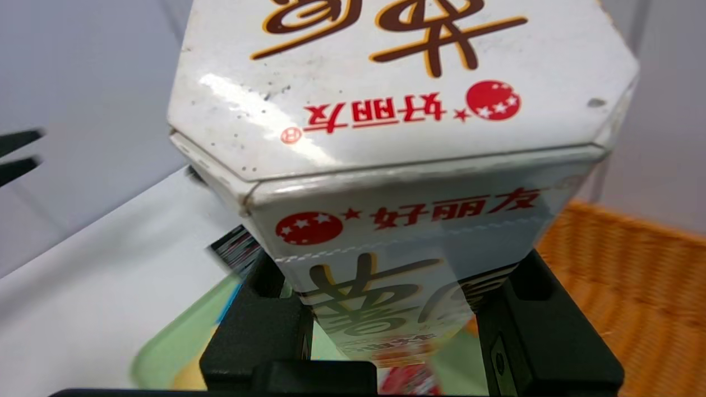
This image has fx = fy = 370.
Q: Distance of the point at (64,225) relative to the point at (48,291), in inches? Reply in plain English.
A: The distance separating the point at (48,291) and the point at (64,225) is roughly 7.0 in.
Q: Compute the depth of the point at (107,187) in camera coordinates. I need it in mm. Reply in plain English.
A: The camera is separated from the point at (107,187) by 774 mm.
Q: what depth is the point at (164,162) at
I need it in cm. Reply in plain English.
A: The point at (164,162) is at a depth of 85.5 cm.
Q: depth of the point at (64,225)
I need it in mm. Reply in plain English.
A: The distance between the lens and the point at (64,225) is 735 mm.
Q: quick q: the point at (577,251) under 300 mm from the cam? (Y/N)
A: N
